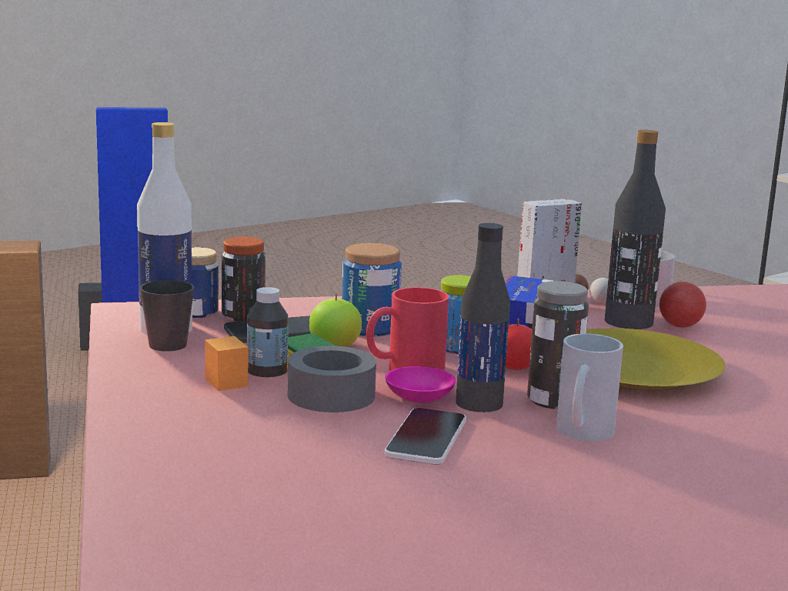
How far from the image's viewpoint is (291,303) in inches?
73.53

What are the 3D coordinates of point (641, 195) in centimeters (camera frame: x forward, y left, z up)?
(176.0, -37.2, 15.1)

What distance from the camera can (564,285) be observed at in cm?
146.9

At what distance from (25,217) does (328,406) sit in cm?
396.2

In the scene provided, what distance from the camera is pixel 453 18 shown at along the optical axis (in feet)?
20.559

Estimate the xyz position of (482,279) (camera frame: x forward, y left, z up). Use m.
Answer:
(1.421, -0.108, 0.019)

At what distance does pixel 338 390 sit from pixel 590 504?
1.171ft

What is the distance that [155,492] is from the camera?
121.0cm

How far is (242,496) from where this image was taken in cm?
120.8

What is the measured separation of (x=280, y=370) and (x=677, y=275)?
3919mm

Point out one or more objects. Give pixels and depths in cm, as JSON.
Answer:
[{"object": "bottle", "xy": [636, 243], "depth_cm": 177.1}]

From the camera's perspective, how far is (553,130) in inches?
233.74

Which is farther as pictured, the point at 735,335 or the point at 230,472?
the point at 735,335

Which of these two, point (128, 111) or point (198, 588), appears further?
point (128, 111)

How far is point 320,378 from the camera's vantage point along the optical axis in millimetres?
1425

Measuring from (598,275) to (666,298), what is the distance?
3364 millimetres

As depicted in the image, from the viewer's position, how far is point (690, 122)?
5.265 metres

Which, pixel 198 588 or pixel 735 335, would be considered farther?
pixel 735 335
